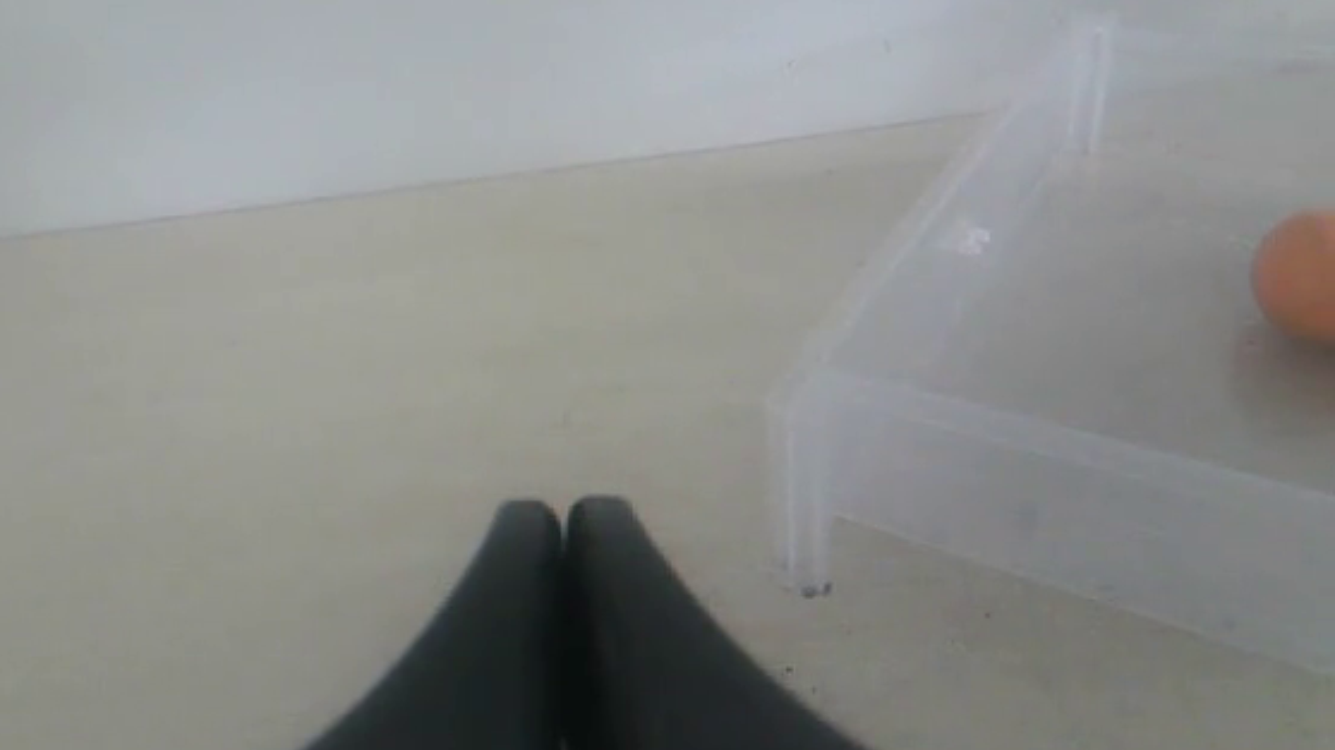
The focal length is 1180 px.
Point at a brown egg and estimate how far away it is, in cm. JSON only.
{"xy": [1295, 259], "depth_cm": 43.5}
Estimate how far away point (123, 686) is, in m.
0.375
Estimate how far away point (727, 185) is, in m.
0.630
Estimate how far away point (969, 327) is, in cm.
48.1
